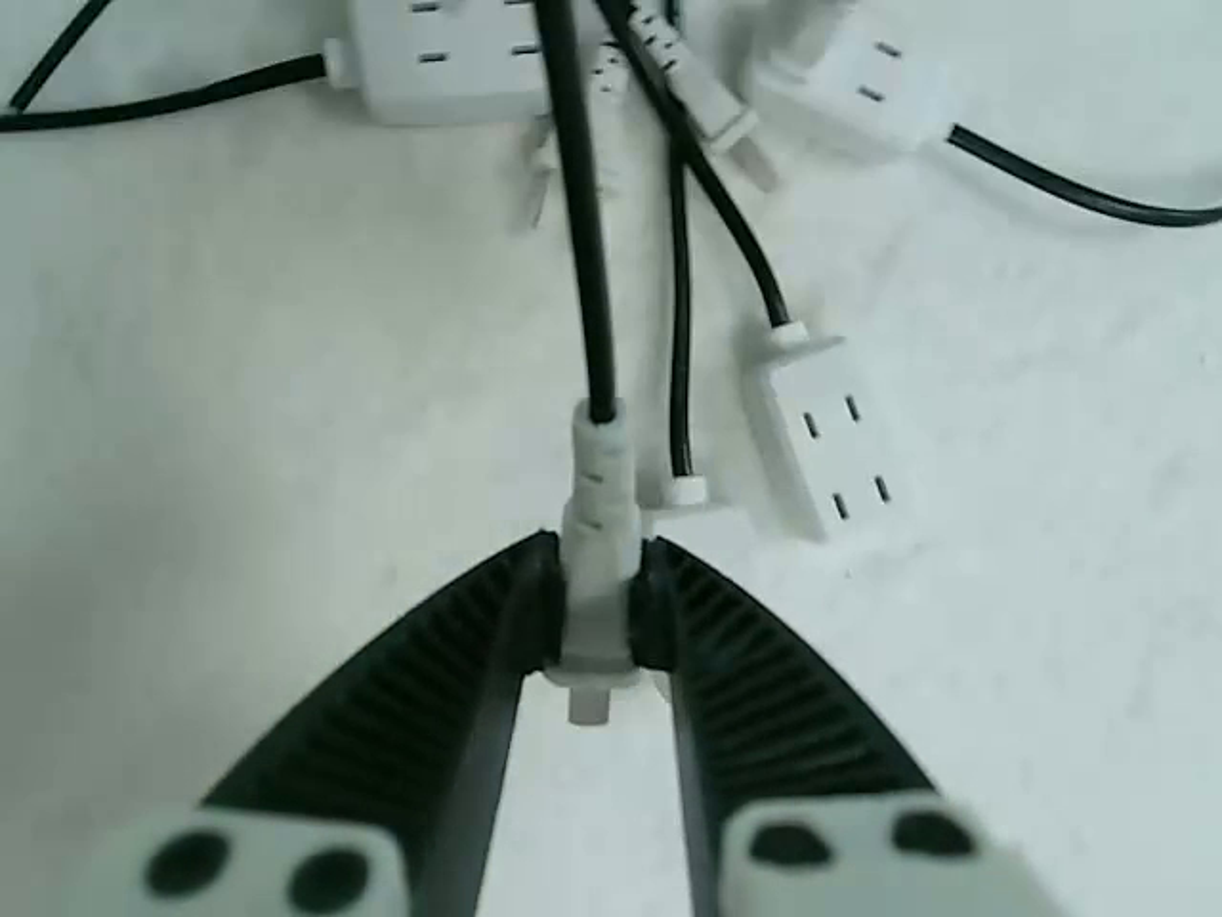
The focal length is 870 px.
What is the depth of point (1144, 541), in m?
0.247
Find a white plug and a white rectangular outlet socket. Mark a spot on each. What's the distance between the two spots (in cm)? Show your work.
White plug: at (821, 430), depth ≈ 21.6 cm
White rectangular outlet socket: at (440, 62), depth ≈ 20.3 cm
Difference in the image plane ≈ 12.6 cm
Depth difference = 21.6 − 20.3 = 1.3 cm
Distance = √(difference in the image plane² + depth difference²) = √(12.6² + 1.3²) = 12.7 cm
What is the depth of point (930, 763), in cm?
23.8
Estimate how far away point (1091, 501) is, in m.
0.245
